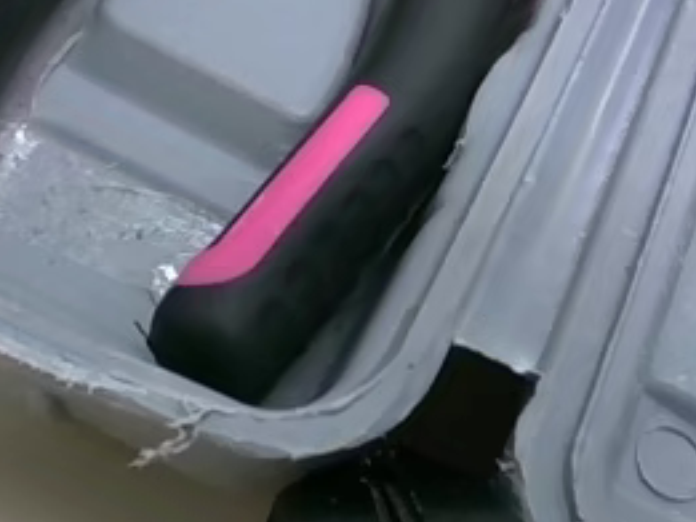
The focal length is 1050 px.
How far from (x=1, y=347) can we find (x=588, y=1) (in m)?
0.069

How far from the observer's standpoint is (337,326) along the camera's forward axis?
0.311 feet

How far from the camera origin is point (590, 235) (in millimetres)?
95

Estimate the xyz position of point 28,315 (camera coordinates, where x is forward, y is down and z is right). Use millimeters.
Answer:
(82, 5, -26)

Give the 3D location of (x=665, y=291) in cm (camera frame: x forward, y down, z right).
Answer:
(9.5, 0.3, 2.8)

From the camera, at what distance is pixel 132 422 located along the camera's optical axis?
8.0cm

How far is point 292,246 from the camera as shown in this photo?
0.295 ft

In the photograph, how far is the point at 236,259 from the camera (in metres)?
0.089

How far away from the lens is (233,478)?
8.5 cm

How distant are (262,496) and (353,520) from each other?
0.015m

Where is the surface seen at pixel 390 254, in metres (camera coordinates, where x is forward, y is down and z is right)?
(0.099, 0.000, 0.004)

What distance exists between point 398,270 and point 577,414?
20 millimetres

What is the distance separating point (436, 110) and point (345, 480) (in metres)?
0.037

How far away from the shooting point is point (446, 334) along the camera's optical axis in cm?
8.5

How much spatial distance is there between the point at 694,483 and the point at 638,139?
3.3 cm

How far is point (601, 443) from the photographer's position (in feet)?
0.276

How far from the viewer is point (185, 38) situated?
4.37 inches
